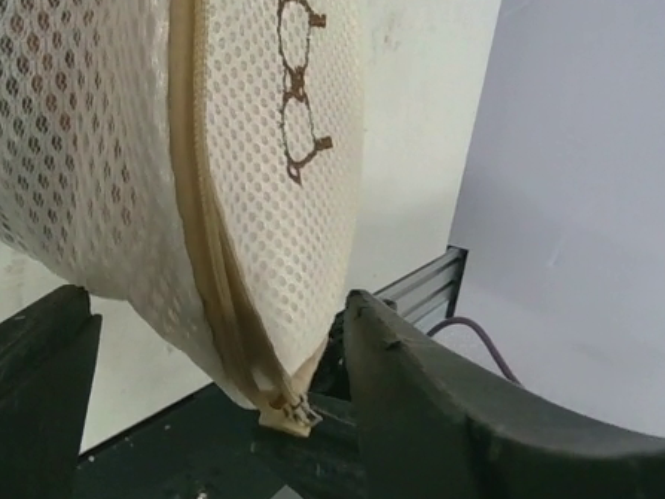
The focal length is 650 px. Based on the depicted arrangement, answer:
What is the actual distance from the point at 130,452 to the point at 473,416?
0.30 m

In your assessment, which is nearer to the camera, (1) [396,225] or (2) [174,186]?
(2) [174,186]

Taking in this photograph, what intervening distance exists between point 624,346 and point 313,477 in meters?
0.65

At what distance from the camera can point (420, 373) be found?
9.6cm

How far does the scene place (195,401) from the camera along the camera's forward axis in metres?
0.38

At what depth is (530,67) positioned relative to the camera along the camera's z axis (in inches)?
28.69

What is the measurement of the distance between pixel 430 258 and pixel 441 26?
25.2 cm

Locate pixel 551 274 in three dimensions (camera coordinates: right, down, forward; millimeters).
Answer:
(241, 27, 767)

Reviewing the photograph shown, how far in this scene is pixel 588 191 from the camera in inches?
28.71

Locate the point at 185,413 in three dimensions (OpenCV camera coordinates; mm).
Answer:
(-88, 97, 378)

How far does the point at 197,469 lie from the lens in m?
0.41

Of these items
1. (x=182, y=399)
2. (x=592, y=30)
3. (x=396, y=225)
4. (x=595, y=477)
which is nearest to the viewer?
(x=595, y=477)

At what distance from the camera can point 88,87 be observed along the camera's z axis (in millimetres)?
128

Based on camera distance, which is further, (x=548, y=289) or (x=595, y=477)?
(x=548, y=289)

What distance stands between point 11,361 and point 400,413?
60 mm

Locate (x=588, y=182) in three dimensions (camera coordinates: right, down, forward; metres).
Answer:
(0.268, -0.072, 0.727)

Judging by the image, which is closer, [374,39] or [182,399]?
[182,399]

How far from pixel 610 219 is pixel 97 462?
59.4cm

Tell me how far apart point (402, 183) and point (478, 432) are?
511 mm

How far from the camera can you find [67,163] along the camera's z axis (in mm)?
134

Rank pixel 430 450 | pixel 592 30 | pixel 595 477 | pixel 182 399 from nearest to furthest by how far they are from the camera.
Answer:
pixel 595 477 < pixel 430 450 < pixel 182 399 < pixel 592 30

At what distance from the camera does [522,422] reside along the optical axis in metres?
0.08

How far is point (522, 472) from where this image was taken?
0.06 metres
